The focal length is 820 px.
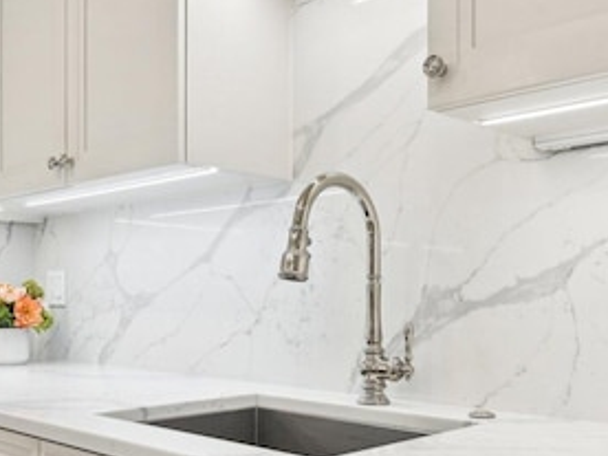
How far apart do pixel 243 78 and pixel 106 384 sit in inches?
31.0

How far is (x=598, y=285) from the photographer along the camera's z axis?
137cm

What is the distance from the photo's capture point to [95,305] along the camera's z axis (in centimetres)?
252

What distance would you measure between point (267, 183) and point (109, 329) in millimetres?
810

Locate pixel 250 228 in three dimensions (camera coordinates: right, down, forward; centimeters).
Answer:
(-13, 0, 203)

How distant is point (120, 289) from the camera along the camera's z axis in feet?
7.95

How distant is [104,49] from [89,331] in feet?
3.14

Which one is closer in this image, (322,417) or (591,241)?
(591,241)

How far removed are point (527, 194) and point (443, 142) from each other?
8.8 inches

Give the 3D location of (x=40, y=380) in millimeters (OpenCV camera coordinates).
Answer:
(-668, 388, 2079)

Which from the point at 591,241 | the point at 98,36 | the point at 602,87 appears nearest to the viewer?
the point at 602,87

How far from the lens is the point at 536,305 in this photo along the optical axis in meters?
1.45

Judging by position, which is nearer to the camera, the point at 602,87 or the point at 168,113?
the point at 602,87

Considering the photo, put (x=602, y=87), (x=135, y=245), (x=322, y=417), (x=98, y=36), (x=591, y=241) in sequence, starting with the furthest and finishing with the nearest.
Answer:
(x=135, y=245) > (x=98, y=36) > (x=322, y=417) > (x=591, y=241) > (x=602, y=87)

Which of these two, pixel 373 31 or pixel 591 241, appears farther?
pixel 373 31

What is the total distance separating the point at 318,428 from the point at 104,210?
1160mm

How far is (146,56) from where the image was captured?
1.83m

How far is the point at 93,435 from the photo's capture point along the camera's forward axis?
1292 mm

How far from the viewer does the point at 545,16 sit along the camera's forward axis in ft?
3.60

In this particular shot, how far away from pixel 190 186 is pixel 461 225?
756 mm

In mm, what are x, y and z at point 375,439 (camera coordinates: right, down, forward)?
(139, 409, 1553)

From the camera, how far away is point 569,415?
138 cm

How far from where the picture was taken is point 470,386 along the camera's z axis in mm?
1537
